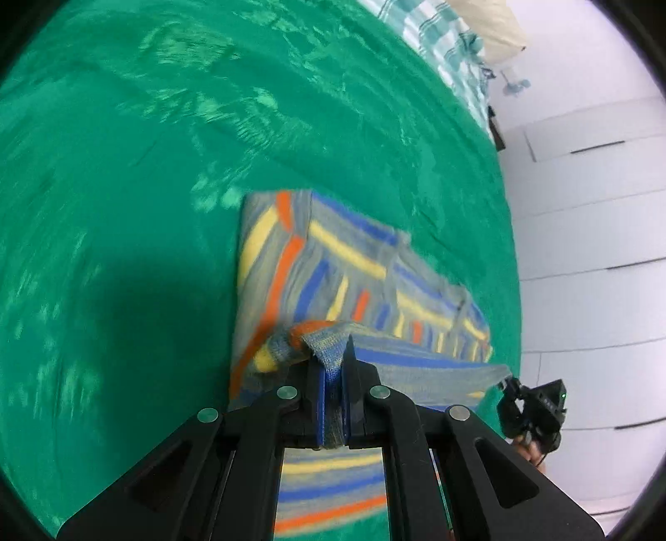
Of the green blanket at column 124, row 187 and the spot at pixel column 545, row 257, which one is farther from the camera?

the spot at pixel column 545, row 257

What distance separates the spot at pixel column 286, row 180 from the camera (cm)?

17.2 cm

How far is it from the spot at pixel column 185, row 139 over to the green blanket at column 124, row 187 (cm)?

5.0 cm

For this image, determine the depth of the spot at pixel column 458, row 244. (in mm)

339 mm

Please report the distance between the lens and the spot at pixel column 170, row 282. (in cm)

12.3 cm

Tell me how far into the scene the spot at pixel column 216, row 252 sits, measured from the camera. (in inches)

5.5 in

